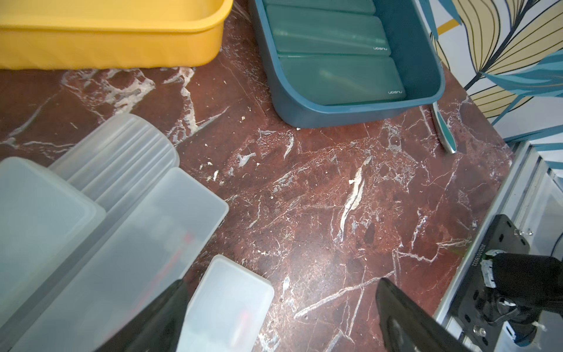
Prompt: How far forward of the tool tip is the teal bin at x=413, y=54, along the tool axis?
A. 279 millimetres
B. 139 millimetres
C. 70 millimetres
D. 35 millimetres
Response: A

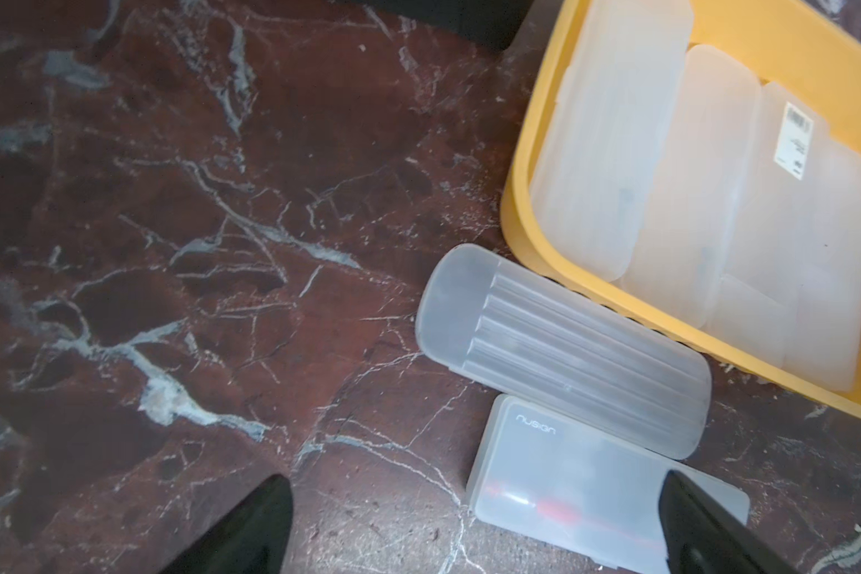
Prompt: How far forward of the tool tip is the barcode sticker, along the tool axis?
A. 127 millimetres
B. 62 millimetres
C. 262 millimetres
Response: C

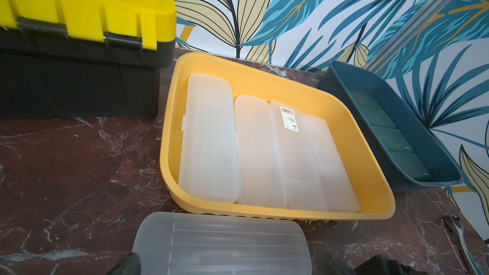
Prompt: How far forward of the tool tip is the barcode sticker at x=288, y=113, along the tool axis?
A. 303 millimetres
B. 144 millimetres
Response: A

